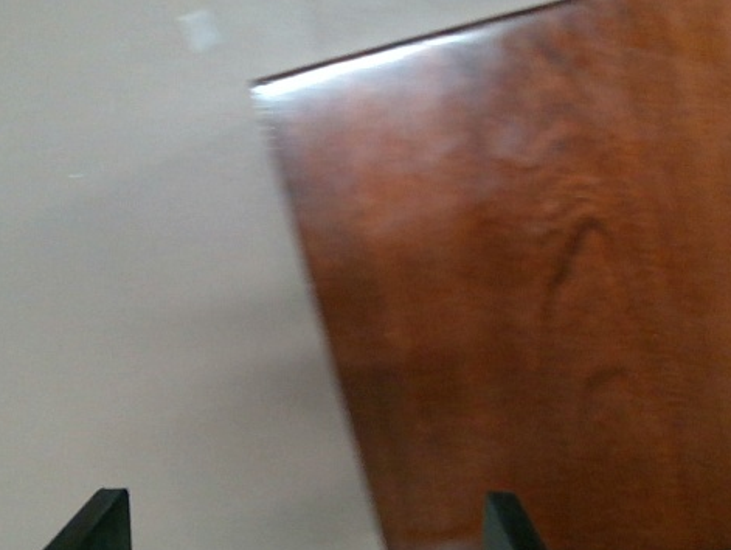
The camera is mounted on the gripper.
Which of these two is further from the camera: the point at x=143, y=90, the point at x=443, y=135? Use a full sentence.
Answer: Ranking the point at x=143, y=90 and the point at x=443, y=135 by depth, the farther comes out as the point at x=143, y=90.
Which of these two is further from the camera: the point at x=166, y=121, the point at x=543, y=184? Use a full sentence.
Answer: Ranking the point at x=166, y=121 and the point at x=543, y=184 by depth, the farther comes out as the point at x=166, y=121.
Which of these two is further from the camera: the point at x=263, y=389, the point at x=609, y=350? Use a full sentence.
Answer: Ranking the point at x=263, y=389 and the point at x=609, y=350 by depth, the farther comes out as the point at x=263, y=389.
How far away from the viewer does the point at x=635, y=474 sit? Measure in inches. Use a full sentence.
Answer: The distance between the lens and the point at x=635, y=474 is 14.4 in.
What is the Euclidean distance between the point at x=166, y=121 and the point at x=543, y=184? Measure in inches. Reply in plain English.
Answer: Straight-line distance, the point at x=166, y=121 to the point at x=543, y=184: 13.2 in.
